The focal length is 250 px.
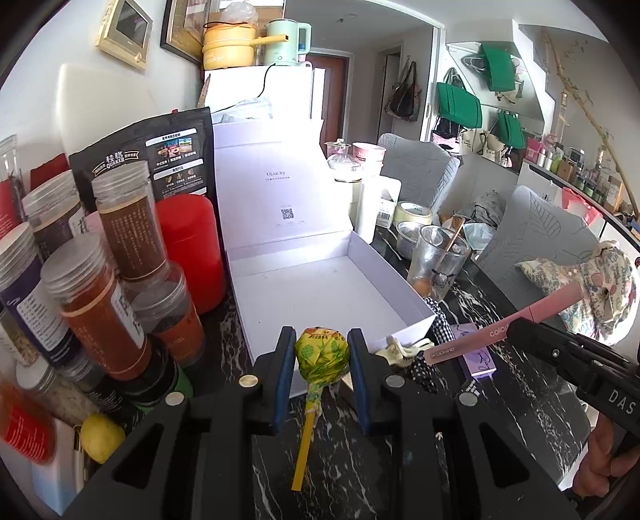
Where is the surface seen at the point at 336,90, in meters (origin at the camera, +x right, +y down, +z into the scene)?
(0.279, -2.852, 3.107)

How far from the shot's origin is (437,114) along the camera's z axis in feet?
5.046

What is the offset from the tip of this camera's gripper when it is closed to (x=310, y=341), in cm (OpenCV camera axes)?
(-0.4, -0.3, -2.2)

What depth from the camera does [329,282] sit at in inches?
15.77

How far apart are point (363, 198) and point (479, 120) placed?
1901mm

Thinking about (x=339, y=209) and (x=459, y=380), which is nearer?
(x=459, y=380)

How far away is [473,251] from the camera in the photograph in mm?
1531

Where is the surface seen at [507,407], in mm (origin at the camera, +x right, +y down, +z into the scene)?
(256, 185, 220)

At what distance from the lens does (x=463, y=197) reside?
6.880 feet

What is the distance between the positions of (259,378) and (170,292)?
0.179m

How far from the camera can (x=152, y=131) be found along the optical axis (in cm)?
25.3

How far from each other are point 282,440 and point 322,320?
6.74 inches

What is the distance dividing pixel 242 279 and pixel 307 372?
0.311 metres

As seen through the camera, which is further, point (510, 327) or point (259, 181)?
point (259, 181)

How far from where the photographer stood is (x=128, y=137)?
228 mm

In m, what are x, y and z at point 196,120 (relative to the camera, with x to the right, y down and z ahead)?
(-0.194, -0.239, 0.300)

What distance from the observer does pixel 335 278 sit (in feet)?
1.338

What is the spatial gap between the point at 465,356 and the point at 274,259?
328 mm

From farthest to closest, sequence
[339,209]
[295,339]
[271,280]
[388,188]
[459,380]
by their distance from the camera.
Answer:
[388,188], [339,209], [271,280], [459,380], [295,339]

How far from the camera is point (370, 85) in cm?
252.4

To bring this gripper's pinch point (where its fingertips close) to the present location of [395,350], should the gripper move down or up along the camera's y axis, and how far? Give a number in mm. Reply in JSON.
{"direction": "down", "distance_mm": 57}

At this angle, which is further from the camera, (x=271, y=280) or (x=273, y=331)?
(x=271, y=280)

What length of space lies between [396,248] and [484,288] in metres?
0.208

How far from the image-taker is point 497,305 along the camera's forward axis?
0.382 m

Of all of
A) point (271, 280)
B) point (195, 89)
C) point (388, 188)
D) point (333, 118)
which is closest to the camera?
point (271, 280)

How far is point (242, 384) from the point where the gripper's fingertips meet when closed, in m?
0.060

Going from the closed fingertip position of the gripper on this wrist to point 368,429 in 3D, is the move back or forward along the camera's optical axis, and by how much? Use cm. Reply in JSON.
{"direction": "back", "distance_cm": 6.4}
